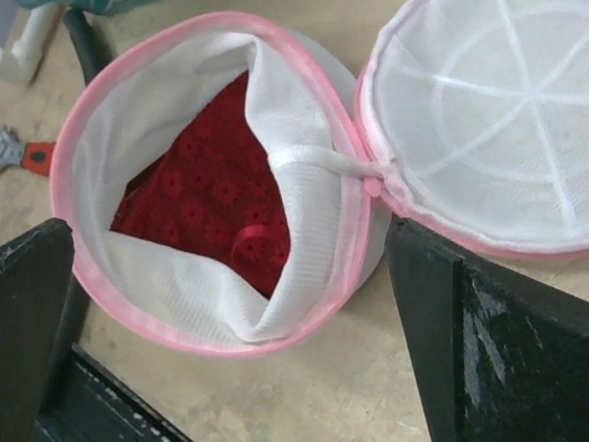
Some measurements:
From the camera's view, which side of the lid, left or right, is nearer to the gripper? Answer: left
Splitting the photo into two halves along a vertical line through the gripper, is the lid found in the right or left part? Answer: right
